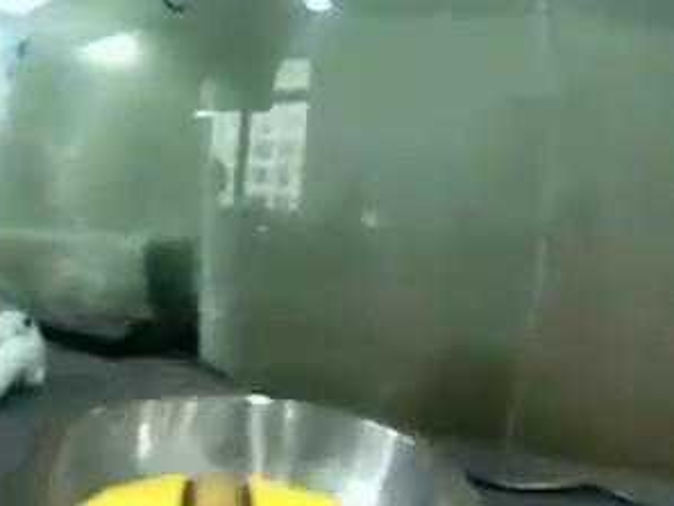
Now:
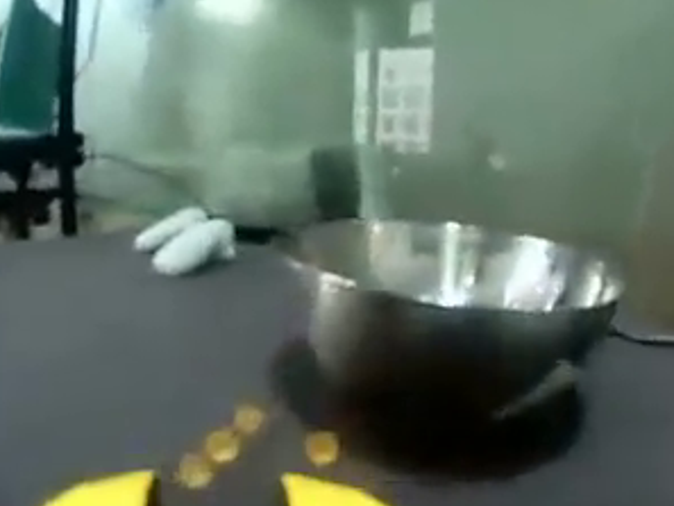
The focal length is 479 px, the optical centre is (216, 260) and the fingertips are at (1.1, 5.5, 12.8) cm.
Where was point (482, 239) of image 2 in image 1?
[300, 417]
